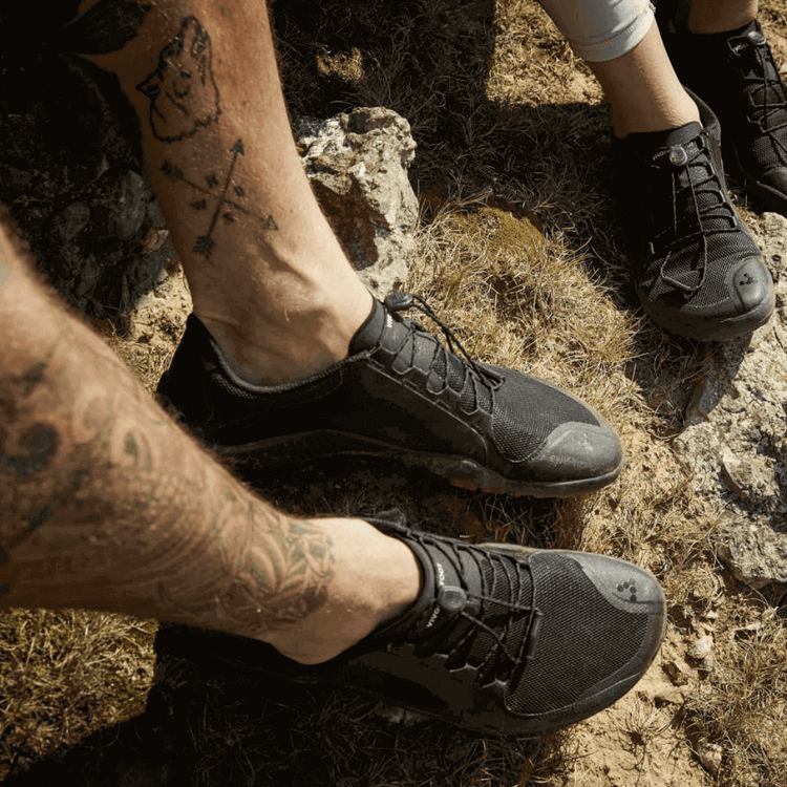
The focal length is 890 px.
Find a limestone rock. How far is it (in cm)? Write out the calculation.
Position in the image: (364, 189)
Endpoints: (343, 113), (391, 290)
Size in the image = √((391 − 343)² + (290 − 113)²) = 183 px
Actual size ≈ 12.6 cm
Depth = focal length × actual size ÷ size in the image = 890 × 12.6 ÷ 183 = 61.3 cm
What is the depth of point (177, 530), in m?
0.369
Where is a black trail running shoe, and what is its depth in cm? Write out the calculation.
Position in the image: (492, 636)
Endpoints: (182, 649), (664, 623)
Size in the image = √((664 − 182)² + (649 − 623)²) = 483 px
Actual size ≈ 26.9 cm
Depth = focal length × actual size ÷ size in the image = 890 × 26.9 ÷ 483 = 49.6 cm
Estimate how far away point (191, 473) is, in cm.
37.4
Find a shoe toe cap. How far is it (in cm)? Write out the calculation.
Position in the image: (578, 452)
Endpoints: (527, 462), (621, 445)
Size in the image = √((621 − 527)² + (462 − 445)²) = 96 px
Actual size ≈ 5.9 cm
Depth = focal length × actual size ÷ size in the image = 890 × 5.9 ÷ 96 = 54.7 cm
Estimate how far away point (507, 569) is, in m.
0.505
